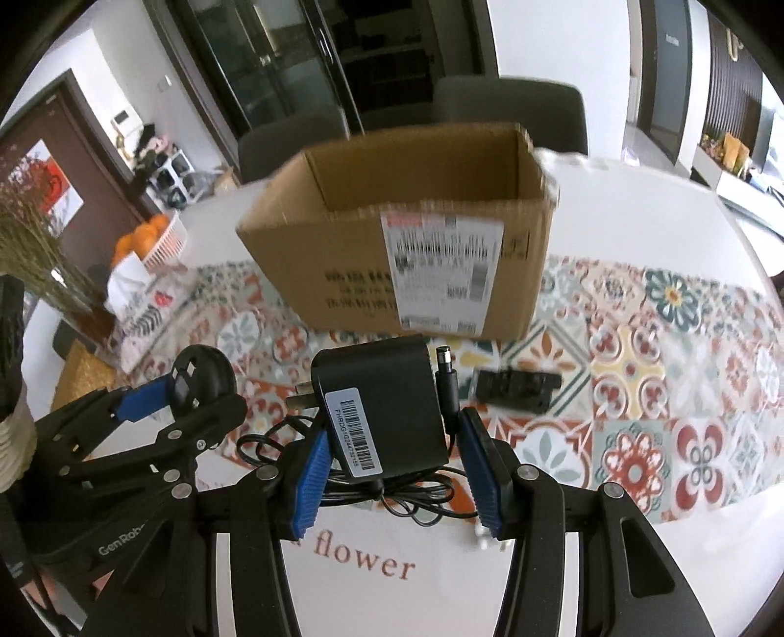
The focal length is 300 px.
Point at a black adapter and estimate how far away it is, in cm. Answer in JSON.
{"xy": [377, 394], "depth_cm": 10.3}
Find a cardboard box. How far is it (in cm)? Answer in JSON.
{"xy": [398, 231], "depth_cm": 18.4}
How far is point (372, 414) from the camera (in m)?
0.102
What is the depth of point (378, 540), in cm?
21.3
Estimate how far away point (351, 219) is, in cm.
18.2
